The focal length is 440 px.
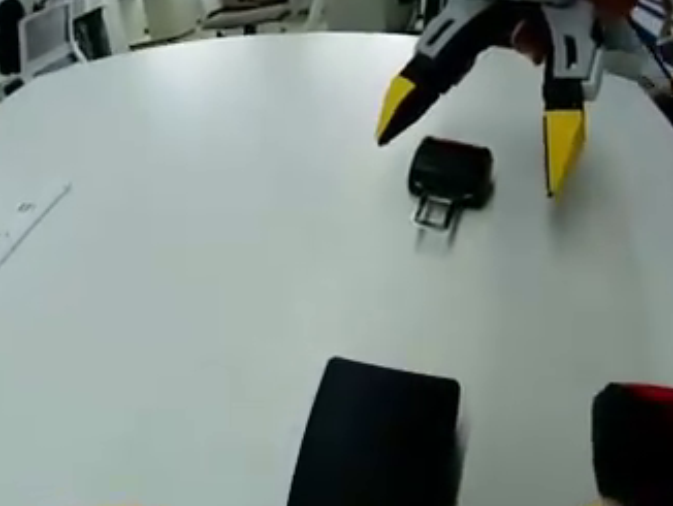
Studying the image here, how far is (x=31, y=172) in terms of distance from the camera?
36.1cm

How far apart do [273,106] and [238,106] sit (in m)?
0.04

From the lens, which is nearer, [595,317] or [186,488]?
[186,488]

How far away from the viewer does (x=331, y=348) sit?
0.616 ft

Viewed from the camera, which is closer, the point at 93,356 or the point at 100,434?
the point at 100,434

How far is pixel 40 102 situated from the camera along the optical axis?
0.56m

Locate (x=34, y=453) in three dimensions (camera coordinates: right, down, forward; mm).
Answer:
(-142, 85, 150)

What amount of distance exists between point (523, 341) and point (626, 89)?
0.49 metres

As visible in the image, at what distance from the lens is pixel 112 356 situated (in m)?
0.19

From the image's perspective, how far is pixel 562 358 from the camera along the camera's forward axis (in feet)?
0.57

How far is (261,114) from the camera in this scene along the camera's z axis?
38.0cm

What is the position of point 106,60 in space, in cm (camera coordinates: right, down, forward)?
(-42.7, -37.1, 67.9)

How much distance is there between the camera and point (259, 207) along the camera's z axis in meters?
0.27

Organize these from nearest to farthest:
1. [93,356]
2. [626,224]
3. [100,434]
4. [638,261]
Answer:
[100,434]
[93,356]
[638,261]
[626,224]

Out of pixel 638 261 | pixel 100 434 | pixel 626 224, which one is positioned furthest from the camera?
pixel 626 224

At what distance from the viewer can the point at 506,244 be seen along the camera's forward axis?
233 mm

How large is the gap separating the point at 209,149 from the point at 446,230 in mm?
202

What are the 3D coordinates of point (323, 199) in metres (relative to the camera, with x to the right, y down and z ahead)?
(-0.008, -0.034, 0.271)

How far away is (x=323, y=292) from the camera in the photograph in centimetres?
21.3

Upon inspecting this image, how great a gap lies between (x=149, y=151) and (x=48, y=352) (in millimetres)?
206

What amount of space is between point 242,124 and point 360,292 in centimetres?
22.4

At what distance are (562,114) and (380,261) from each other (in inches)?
5.26
